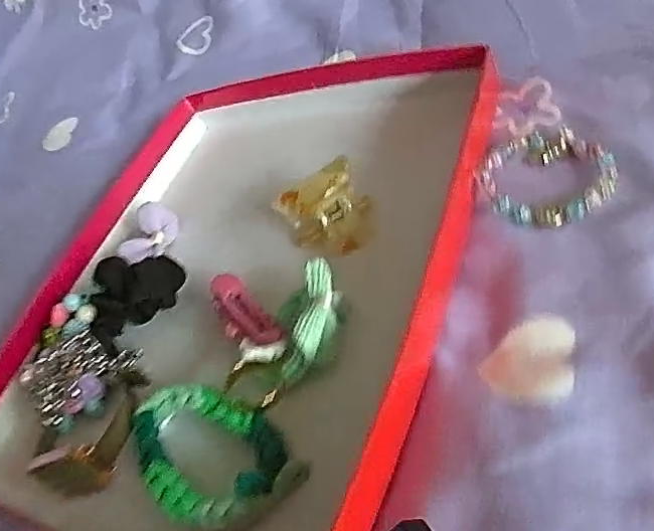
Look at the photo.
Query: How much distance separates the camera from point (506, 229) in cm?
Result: 24.9 cm
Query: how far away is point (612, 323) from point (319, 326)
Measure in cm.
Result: 10.6 cm
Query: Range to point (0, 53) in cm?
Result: 60.2 cm
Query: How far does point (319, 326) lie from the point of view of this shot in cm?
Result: 22.2 cm
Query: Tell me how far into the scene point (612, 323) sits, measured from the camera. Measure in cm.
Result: 19.9 cm
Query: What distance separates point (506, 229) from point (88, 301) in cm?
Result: 20.1 cm
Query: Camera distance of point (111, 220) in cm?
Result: 34.9 cm
